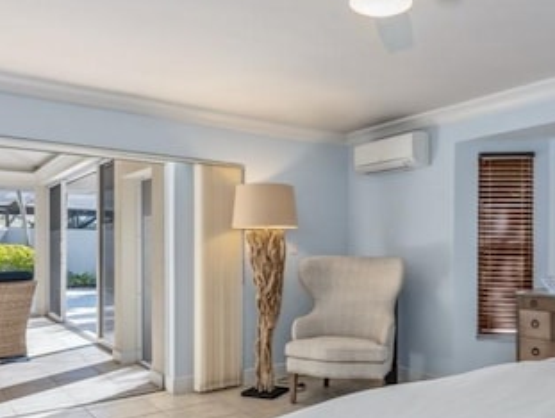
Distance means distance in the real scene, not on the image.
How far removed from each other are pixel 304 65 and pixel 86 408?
296cm

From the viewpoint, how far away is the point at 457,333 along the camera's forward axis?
4084mm

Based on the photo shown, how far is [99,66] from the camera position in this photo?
11.7 ft

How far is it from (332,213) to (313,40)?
244 cm

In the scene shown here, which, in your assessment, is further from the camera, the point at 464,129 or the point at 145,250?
the point at 145,250

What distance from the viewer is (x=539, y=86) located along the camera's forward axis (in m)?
3.51

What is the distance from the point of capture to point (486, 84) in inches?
141

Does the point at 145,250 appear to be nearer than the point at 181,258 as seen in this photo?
No

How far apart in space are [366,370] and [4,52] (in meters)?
3.00

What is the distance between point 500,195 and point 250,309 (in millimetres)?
2326

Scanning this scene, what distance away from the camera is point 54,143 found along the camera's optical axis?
401 centimetres

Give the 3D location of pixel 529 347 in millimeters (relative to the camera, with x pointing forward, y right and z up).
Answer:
(3484, 1737, -953)

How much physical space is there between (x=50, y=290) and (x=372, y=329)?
634 cm

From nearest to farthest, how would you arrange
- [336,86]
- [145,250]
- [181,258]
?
[336,86] → [181,258] → [145,250]

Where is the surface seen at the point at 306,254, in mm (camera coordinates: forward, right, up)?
(5017, 283, -431)

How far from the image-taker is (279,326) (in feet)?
16.1

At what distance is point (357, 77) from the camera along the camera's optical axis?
3546 mm

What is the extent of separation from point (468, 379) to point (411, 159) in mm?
2853

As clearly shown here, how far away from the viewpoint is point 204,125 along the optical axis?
4.60m

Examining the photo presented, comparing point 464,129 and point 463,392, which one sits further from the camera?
point 464,129

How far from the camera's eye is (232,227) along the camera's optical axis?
177 inches

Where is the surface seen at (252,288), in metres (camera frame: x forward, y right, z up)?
(4.77, -0.20, -0.70)

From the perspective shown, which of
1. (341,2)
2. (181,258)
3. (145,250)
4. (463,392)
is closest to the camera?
(463,392)
